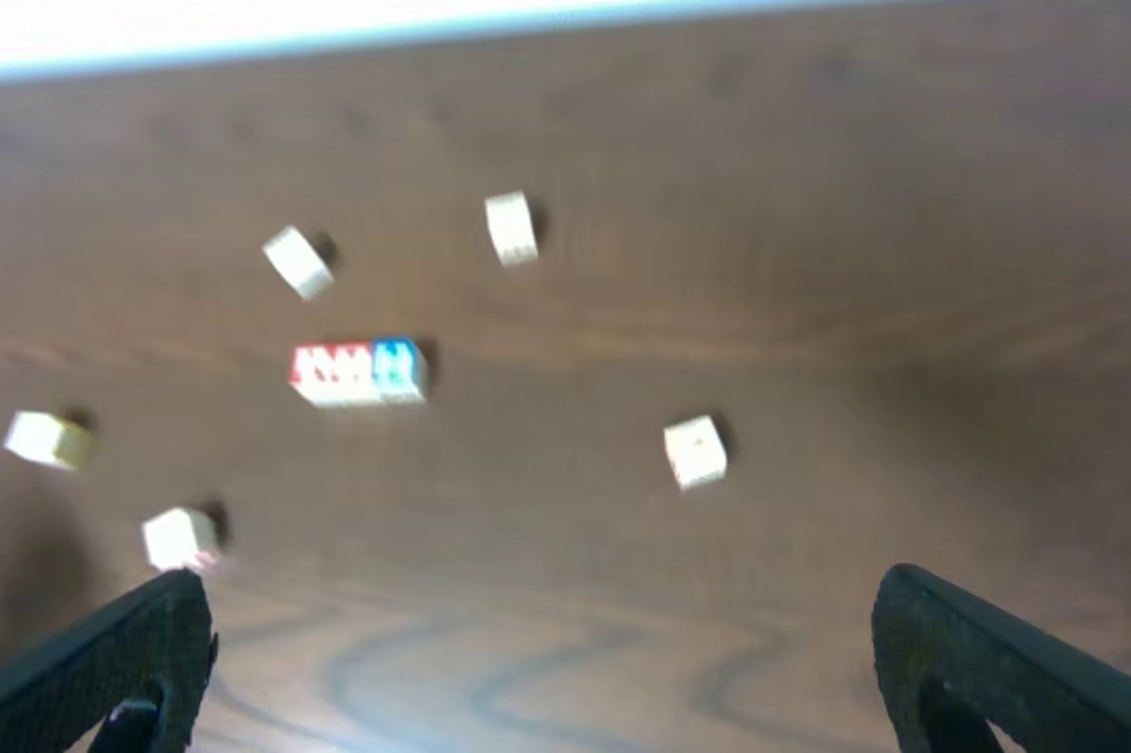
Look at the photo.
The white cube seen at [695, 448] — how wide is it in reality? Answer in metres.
Roughly 0.035 m.
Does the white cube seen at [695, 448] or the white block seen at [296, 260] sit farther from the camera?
The white block.
